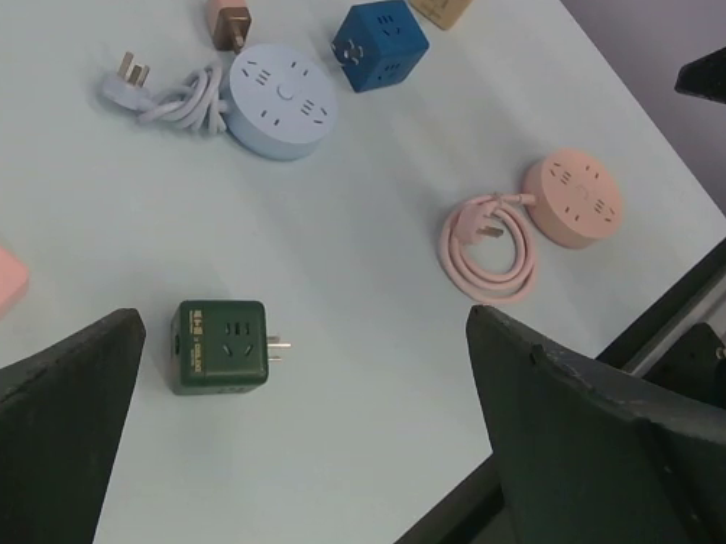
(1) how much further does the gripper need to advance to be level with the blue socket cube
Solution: 37.2 cm
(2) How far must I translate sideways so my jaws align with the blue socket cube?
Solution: right 6.9 cm
